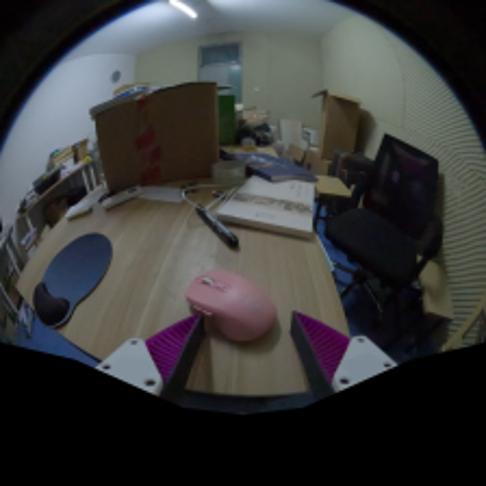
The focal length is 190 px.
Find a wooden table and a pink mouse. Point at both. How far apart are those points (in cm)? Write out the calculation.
Wooden table: pixel (152, 250), depth: about 29.8 cm
Pink mouse: pixel (233, 307), depth: about 16.9 cm
Difference across the image: about 15.2 cm
Depth difference = 29.8 - 16.9 = 12.9 cm
Straight-line distance = sqrt(difference across the image^2 + depth difference^2) = sqrt(15.2^2 + 12.9^2) = 19.9 cm
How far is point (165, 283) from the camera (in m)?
0.244
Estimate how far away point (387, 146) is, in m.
0.804
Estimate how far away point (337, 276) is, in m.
1.210
